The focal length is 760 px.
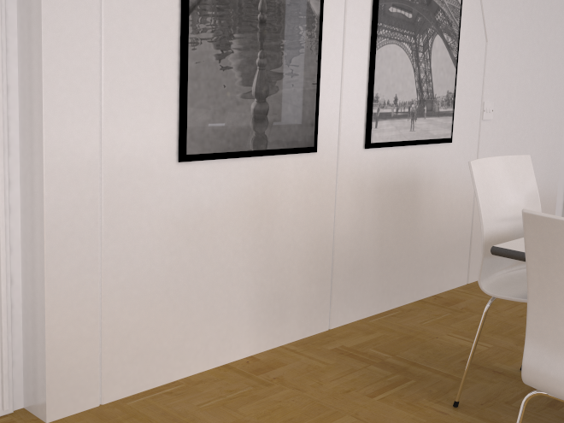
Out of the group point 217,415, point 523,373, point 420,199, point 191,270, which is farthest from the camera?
point 420,199

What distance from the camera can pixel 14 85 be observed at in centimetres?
254

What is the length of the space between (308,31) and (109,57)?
3.26 feet

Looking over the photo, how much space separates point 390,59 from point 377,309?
1.29m

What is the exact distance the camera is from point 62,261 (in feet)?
8.49

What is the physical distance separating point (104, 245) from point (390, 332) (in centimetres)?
160

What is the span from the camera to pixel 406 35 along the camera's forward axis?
3759 millimetres

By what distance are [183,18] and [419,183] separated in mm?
1792

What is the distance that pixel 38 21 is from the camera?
2413mm

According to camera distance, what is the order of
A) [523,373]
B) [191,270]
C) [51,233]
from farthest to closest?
[191,270] → [51,233] → [523,373]

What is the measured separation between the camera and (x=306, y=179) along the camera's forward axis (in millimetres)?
3415

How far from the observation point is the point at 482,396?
299 centimetres

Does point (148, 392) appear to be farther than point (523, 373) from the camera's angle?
Yes

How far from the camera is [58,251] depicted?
8.43 ft

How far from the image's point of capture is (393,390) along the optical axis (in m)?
3.03

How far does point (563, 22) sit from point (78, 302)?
3855 mm

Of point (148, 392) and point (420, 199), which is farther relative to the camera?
point (420, 199)

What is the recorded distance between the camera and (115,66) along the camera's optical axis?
2.62m

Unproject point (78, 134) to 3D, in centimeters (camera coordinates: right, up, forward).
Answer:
(-69, 26, 255)

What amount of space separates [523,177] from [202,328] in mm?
1439

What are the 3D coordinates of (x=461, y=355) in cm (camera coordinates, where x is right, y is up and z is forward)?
(81, -65, 343)

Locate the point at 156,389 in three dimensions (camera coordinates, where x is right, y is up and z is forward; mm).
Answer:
(-484, -687, 2951)

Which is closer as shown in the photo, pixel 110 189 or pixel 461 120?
pixel 110 189
